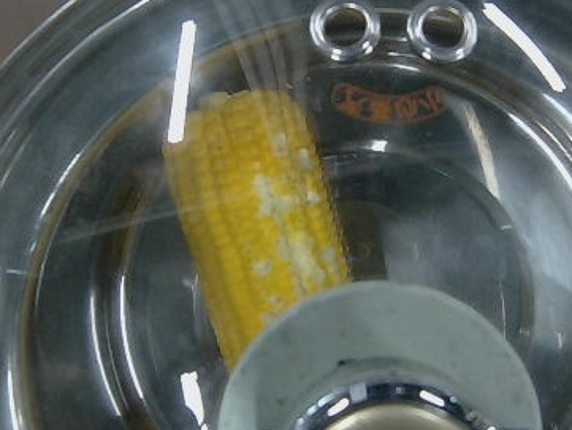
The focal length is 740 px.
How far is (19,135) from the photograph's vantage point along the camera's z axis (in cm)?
19.5

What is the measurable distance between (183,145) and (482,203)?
118 millimetres

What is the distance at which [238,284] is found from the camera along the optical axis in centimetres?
23.9

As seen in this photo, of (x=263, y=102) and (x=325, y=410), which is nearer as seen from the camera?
(x=325, y=410)

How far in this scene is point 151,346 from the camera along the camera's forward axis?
25.8cm

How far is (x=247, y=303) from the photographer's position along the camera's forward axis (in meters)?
0.239

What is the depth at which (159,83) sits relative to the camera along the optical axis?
0.207 meters

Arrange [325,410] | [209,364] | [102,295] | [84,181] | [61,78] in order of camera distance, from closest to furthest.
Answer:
[325,410], [61,78], [84,181], [102,295], [209,364]

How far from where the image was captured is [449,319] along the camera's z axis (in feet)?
0.516

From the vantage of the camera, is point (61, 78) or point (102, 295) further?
point (102, 295)

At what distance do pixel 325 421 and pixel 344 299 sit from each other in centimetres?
3.1

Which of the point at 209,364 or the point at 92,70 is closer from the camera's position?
the point at 92,70

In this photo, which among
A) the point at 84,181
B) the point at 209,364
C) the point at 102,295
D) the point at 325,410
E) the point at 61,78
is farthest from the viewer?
the point at 209,364

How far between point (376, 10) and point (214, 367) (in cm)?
13.9

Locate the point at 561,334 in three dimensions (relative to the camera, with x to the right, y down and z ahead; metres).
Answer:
(0.105, 0.046, 0.277)

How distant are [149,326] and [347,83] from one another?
107mm

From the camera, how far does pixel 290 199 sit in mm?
236

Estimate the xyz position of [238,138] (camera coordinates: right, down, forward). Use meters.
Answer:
(-0.015, -0.023, 0.227)

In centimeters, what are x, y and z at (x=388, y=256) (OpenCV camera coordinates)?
(4.0, 1.6, 28.4)

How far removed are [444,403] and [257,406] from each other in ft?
0.137

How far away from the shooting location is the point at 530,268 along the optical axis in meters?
0.280

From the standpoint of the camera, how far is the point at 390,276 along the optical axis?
286 mm

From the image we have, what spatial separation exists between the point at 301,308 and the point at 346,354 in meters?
0.014
